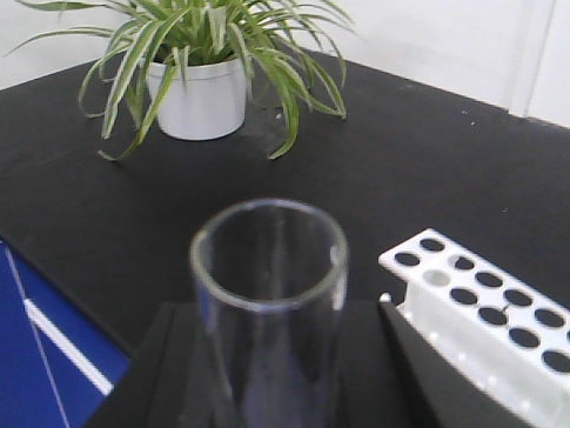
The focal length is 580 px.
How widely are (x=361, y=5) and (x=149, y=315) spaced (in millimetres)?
757

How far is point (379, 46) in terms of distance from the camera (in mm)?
1109

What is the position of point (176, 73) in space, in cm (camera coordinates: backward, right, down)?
(-80.2, -15.1, -19.7)

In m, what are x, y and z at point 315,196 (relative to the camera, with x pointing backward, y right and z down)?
(-0.775, 0.041, -0.023)

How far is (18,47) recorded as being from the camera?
3.138 feet

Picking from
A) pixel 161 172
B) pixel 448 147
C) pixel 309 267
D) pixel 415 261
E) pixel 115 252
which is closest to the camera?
pixel 309 267

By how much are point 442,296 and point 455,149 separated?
43.6 cm

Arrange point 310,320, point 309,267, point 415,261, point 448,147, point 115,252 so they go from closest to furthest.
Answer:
point 310,320 < point 309,267 < point 415,261 < point 115,252 < point 448,147

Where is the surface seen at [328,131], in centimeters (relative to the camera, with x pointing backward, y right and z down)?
(-92.7, 7.0, -13.3)

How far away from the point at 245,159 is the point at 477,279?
43.2 centimetres

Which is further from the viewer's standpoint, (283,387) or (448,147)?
(448,147)

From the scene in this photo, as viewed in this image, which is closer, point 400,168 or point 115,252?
point 115,252

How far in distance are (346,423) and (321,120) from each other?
2.918 feet

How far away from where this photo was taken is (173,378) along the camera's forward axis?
0.312ft

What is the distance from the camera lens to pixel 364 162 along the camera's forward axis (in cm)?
84.8

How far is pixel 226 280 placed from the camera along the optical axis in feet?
0.35

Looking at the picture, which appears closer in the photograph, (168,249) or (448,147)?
(168,249)

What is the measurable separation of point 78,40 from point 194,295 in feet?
2.35

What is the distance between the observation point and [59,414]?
1.12 metres

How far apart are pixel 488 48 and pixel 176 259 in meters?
0.64

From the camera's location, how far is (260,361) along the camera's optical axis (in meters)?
0.09

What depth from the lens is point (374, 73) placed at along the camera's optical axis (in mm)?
1114

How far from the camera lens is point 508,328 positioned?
0.47 meters
